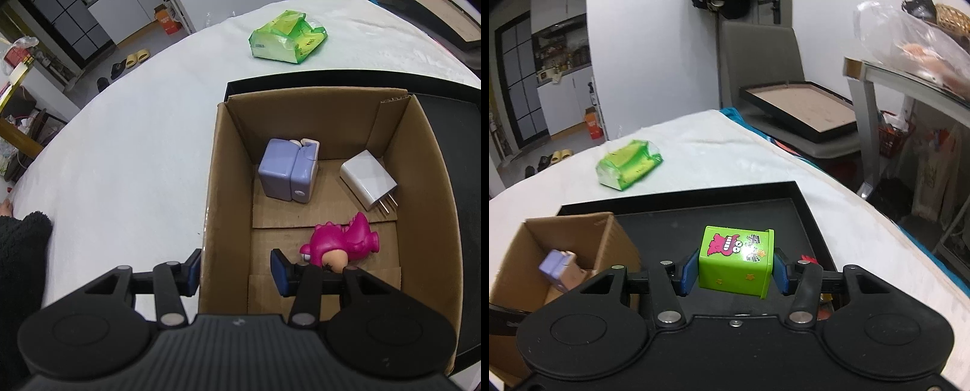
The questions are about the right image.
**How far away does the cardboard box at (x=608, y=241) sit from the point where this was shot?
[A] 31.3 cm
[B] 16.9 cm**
B

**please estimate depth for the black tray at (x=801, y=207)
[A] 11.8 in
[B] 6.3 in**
A

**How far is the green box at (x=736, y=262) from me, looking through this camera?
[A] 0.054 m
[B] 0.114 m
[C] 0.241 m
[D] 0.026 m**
B

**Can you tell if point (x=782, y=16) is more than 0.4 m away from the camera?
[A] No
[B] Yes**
B

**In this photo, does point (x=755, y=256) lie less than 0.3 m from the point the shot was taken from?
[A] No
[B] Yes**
B

